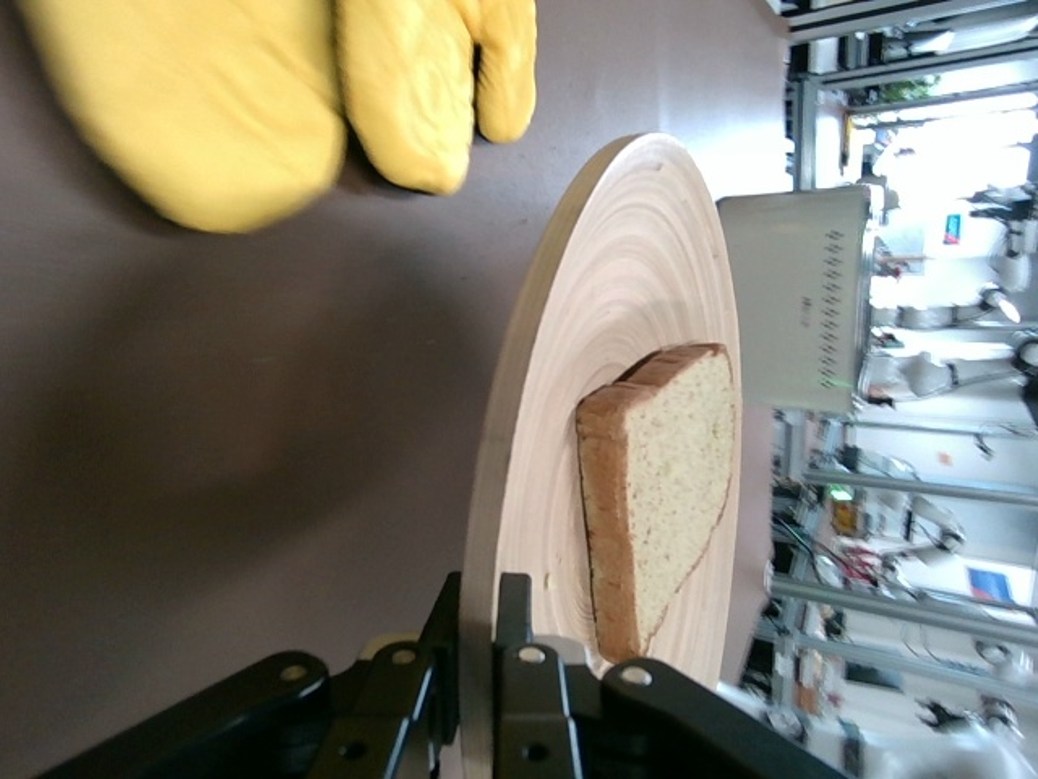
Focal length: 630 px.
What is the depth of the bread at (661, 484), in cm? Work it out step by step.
Physical span: about 10.6 cm
Endpoints: (653, 353), (669, 607)
Span in the image = sqrt((669 - 653)^2 + (607 - 353)^2) = 255 px
Distance from the camera = focal length * physical span / span in the image = 630 * 10.6 / 255 = 26.2 cm
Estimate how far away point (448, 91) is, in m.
0.262
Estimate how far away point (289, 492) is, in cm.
23.8
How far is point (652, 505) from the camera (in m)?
0.240
